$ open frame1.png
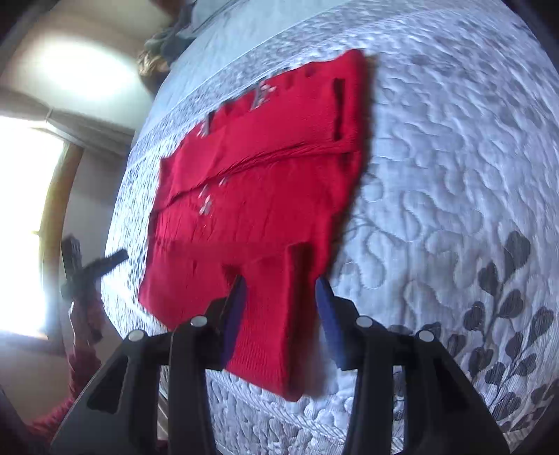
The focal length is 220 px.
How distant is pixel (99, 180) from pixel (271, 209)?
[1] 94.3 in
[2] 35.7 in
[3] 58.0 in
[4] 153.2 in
3

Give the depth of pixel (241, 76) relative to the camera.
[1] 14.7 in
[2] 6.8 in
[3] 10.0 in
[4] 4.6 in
1

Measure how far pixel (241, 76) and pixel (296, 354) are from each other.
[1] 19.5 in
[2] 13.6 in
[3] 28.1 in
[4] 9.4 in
1

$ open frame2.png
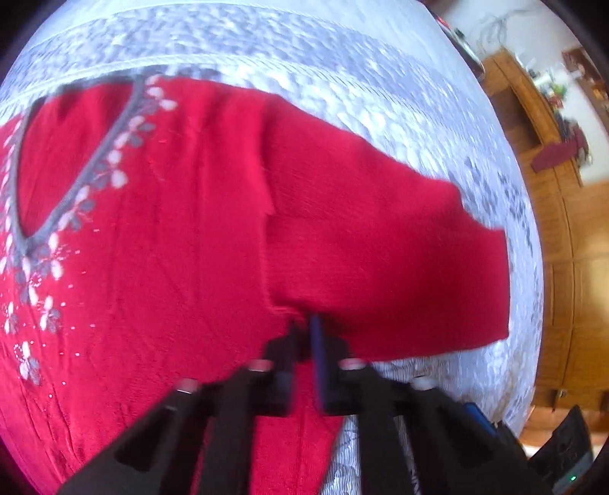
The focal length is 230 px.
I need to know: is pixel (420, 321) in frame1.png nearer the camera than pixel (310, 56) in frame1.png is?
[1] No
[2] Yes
2

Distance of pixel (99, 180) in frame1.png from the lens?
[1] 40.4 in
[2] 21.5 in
1

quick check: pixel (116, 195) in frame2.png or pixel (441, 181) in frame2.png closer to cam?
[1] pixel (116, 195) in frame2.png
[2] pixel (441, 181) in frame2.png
1

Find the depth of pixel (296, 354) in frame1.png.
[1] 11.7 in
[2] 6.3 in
2

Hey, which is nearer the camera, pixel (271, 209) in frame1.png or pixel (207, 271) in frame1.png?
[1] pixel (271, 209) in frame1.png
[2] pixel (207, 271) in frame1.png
1

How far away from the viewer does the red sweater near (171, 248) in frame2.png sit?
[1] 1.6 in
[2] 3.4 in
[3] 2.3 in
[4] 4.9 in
4

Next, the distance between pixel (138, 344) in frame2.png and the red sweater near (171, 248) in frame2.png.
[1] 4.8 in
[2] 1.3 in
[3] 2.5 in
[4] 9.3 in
3

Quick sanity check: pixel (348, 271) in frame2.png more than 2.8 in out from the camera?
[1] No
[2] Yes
2

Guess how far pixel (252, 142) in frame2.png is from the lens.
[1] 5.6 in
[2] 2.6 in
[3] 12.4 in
1

